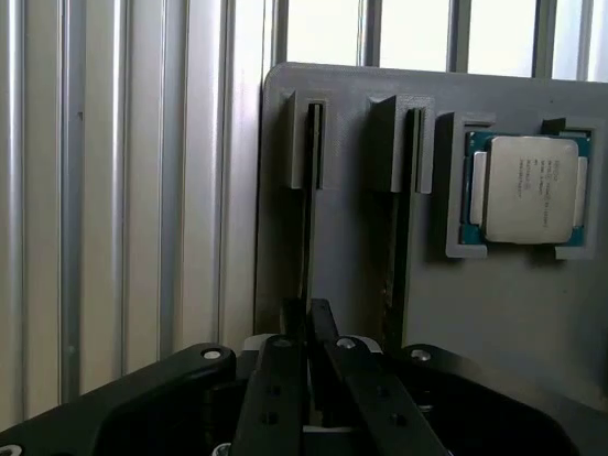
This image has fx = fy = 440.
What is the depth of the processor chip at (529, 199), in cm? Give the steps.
Actual size ~ 4.3 cm
Edge pixels: (527, 244), (533, 136)
Size in the image = sqrt((533 - 527)**2 + (244 - 136)**2) = 108 px
Distance = focal length * actual size / size in the image = 440 * 4.3 / 108 = 17.5 cm
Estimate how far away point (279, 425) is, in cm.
7.6
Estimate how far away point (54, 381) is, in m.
0.18
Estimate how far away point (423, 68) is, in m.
0.18
